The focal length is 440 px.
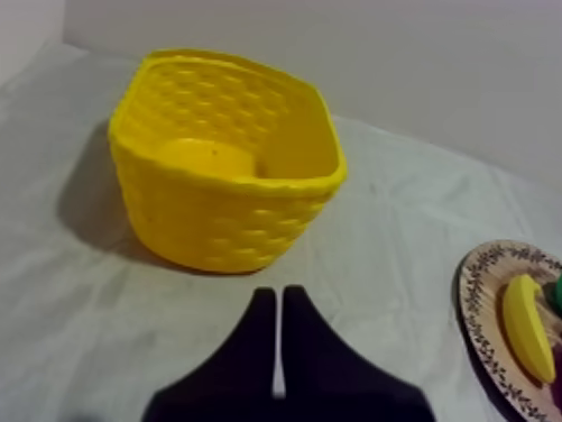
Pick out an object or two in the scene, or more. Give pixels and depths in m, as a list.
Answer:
- plain pale wall (452, 67): 0.646 m

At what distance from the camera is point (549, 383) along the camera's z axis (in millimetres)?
365

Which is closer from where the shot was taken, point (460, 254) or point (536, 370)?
point (536, 370)

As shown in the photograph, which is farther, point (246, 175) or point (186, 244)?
point (246, 175)

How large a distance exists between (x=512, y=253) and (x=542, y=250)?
0.076 metres

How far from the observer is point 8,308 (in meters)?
0.274

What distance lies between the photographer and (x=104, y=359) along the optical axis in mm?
274

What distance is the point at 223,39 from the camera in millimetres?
634

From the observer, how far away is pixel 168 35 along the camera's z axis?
0.627 meters

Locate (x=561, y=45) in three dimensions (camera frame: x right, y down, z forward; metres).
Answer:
(0.491, -0.288, 0.600)

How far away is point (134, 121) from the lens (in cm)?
38.5

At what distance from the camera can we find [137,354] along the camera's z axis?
0.942ft

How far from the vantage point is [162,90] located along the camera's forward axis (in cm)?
44.9

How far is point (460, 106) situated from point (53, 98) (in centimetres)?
63.5

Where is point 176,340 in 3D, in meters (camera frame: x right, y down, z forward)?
(-0.077, 0.096, 0.306)

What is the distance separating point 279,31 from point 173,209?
0.425 metres

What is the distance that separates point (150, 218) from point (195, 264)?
0.057m

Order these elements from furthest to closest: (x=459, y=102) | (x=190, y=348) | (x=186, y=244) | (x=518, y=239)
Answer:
(x=459, y=102), (x=518, y=239), (x=186, y=244), (x=190, y=348)
